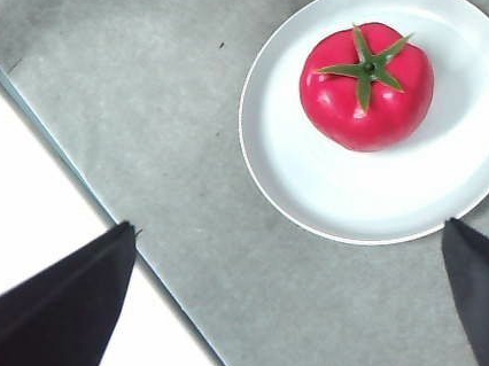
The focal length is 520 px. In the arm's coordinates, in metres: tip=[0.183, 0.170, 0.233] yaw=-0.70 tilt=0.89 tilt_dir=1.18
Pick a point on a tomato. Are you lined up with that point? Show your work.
Tomato: pixel (365, 79)
Going straight down, the gripper lands at: (414, 319)
Offset right in the picture ≈ -0.005 m
Offset up in the picture ≈ 0.121 m
Picture right, in the arm's axes = (cos(yaw), sin(yaw)) = (cos(-0.70), sin(-0.70)) = (0.765, -0.644)
Picture up, in the arm's axes = (-sin(yaw), cos(yaw)) = (0.644, 0.765)
Move = offset right × picture right + offset up × picture up = -0.005 × (0.765, -0.644) + 0.121 × (0.644, 0.765) = (0.074, 0.096) m
New position = tip + move = (0.183, 0.170) + (0.074, 0.096) = (0.257, 0.266) m
Distance to move = √(0.074² + 0.096²) = 0.121 m
Lined up (within 0.02 m)? 0.121 ≥ 0.02, so no
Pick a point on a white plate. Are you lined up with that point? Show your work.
White plate: pixel (393, 194)
Going straight down, the gripper lands at: (414, 319)
Offset right in the picture ≈ -0.005 m
Offset up in the picture ≈ 0.073 m
Picture right, in the arm's axes = (cos(yaw), sin(yaw)) = (cos(-0.70), sin(-0.70)) = (0.765, -0.644)
Picture up, in the arm's axes = (-sin(yaw), cos(yaw)) = (0.644, 0.765)
Move = offset right × picture right + offset up × picture up = -0.005 × (0.765, -0.644) + 0.073 × (0.644, 0.765) = (0.043, 0.059) m
New position = tip + move = (0.183, 0.170) + (0.043, 0.059) = (0.226, 0.229) m
Distance to move = √(0.043² + 0.059²) = 0.073 m
Lined up (within 0.02 m)? 0.073 ≥ 0.02, so no
